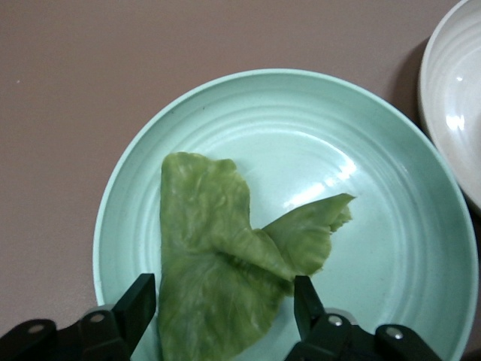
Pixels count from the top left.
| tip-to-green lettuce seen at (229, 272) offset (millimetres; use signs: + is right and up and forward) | [3, 16, -8] |
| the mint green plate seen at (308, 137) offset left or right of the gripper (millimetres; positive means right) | 52 |
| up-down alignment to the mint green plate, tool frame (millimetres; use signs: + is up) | 89 |
